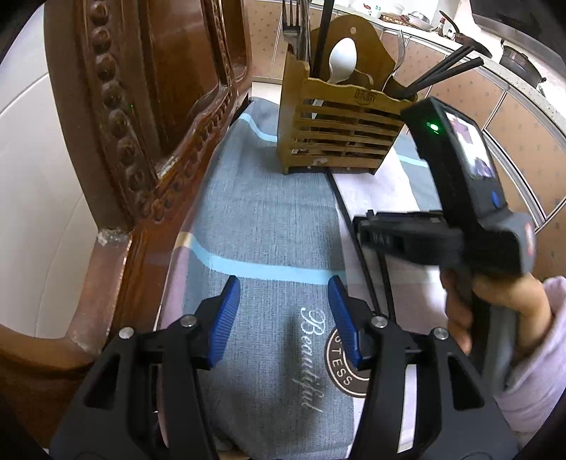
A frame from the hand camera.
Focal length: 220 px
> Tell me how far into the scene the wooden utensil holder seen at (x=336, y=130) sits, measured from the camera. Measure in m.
0.225
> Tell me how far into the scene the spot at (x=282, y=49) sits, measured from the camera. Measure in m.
1.272
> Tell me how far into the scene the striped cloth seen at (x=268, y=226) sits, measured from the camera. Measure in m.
0.219
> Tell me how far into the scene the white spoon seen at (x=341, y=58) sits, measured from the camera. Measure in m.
0.168
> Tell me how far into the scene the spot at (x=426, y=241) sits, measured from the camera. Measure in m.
0.098
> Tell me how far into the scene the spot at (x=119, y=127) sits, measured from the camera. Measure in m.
0.072
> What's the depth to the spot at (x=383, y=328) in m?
0.070
